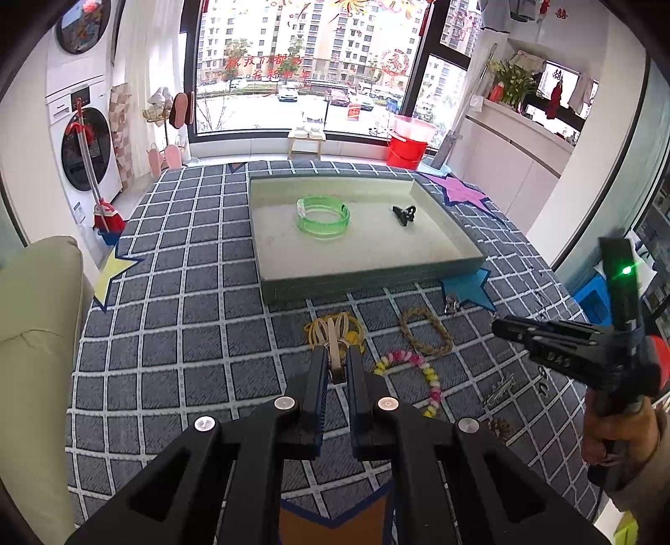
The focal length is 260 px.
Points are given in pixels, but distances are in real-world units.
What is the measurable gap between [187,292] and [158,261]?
0.072 metres

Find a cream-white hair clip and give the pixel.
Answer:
[334,336]

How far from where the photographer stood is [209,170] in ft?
1.346

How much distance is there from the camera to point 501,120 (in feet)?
4.402

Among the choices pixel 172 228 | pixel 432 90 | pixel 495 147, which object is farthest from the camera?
pixel 432 90

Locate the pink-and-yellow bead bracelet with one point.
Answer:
[423, 369]

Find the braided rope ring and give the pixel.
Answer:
(427, 331)

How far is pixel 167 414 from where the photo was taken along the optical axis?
155 mm

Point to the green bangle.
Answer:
[323,218]

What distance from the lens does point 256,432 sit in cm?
6.0

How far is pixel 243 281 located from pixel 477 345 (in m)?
0.262

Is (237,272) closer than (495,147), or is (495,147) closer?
(237,272)

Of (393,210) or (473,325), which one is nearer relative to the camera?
(473,325)

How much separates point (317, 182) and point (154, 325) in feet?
0.993

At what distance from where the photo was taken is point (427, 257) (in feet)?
1.088

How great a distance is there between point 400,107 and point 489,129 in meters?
0.774

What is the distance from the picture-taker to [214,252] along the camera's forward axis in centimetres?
27.8

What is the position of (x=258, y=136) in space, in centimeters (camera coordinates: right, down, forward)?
(-61.7, -117.4, 170.3)

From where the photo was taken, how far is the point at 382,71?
1.506m

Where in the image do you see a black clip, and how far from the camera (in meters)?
[404,215], 0.369 meters

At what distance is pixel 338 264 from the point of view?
29.3 centimetres

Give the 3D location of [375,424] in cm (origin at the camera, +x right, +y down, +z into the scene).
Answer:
(1.2, 4.2, 7.1)

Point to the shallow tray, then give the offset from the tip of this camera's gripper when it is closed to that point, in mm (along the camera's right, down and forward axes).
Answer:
(372, 282), offset (36, -39, 136)
